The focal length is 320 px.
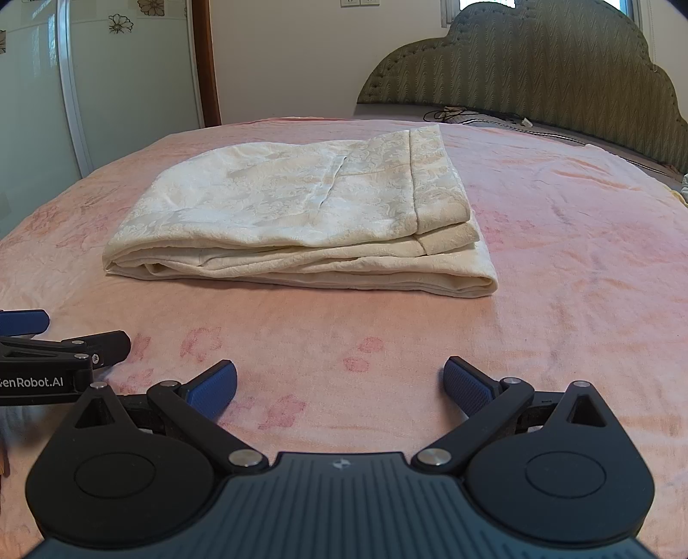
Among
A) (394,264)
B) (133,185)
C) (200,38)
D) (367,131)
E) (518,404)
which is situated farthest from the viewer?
(200,38)

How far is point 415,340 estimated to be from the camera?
0.518 ft

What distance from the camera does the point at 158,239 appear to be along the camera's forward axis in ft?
0.585

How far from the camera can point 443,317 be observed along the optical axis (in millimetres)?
168

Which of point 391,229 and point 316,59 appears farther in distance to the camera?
point 316,59

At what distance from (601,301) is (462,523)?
21.7 centimetres

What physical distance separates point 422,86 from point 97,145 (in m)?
1.375

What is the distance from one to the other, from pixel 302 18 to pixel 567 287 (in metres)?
1.647

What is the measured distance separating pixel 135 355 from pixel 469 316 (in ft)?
0.619

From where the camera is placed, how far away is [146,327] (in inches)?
6.62

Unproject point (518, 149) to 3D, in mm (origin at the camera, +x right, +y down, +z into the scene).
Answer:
(336, -274, 513)

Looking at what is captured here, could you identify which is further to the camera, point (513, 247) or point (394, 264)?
point (513, 247)

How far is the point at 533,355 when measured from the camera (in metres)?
0.144

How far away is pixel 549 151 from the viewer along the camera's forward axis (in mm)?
549

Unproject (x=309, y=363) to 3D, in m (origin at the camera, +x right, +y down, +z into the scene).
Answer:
(-0.016, 0.034, 0.150)

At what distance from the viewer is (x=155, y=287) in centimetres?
19.6

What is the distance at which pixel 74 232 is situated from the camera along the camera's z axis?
0.912 feet

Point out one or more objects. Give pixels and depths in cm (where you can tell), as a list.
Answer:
- pants (301, 215): 19.9 cm
- bed (559, 301): 18.0 cm
- glass sliding door (43, 86)
